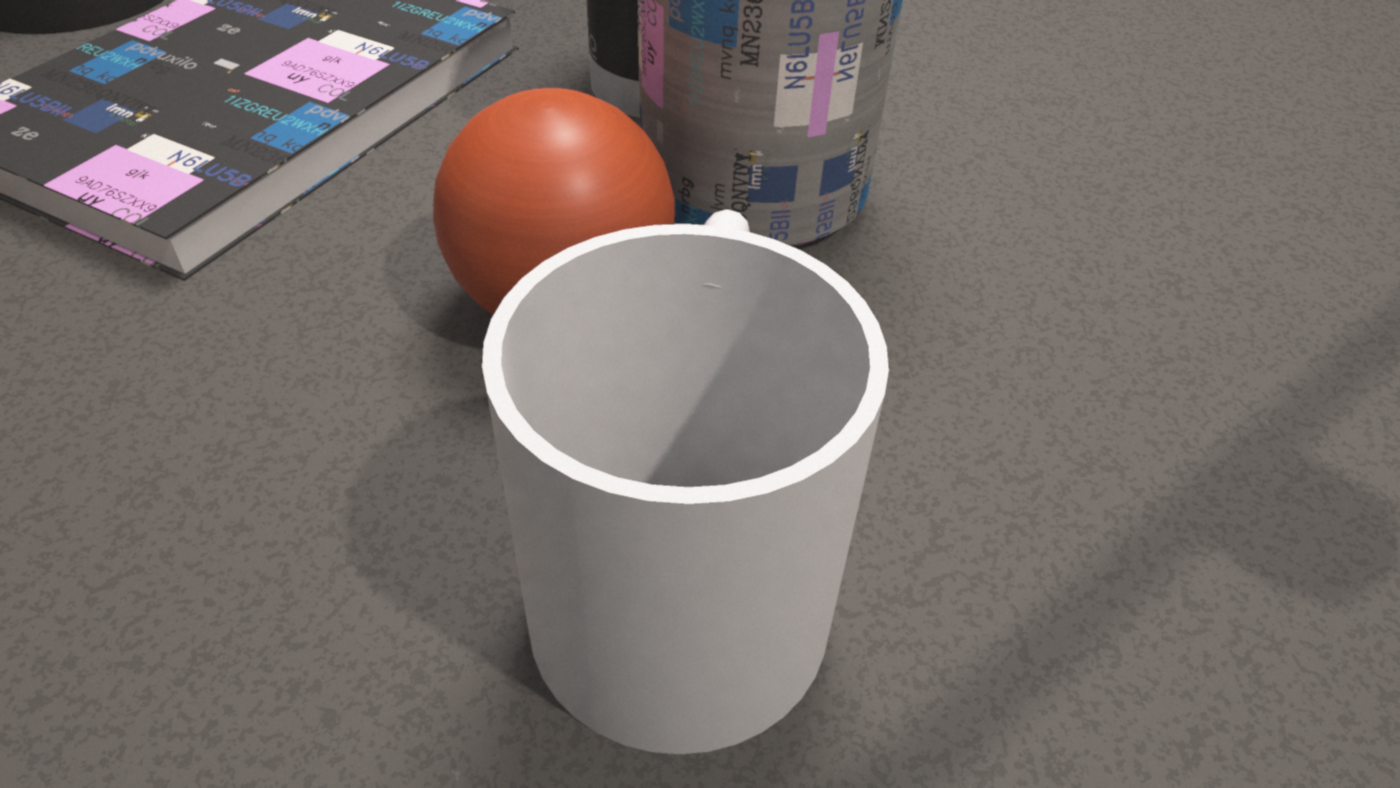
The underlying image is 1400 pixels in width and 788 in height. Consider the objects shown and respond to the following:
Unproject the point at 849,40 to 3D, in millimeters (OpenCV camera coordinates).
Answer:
(41, -97, 274)

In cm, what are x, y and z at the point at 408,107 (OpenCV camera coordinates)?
(-10.8, -10.6, 37.1)

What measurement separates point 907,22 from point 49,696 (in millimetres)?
400

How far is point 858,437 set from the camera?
15.7 cm

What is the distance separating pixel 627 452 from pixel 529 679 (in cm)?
5.5

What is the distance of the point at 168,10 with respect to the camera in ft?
1.296

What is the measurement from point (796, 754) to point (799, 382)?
77mm

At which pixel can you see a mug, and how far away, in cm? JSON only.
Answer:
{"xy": [688, 406], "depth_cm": 22.7}

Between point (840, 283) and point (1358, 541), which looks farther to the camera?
point (1358, 541)

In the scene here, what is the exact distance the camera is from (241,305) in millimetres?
299

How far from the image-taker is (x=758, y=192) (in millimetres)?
303

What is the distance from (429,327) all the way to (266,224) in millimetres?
79

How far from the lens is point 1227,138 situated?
1.257 ft

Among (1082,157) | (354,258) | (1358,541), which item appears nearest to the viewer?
(1358,541)

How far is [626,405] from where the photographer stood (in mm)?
223

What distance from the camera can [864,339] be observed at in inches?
6.86

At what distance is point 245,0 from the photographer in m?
0.403

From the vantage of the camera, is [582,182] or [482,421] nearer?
[582,182]
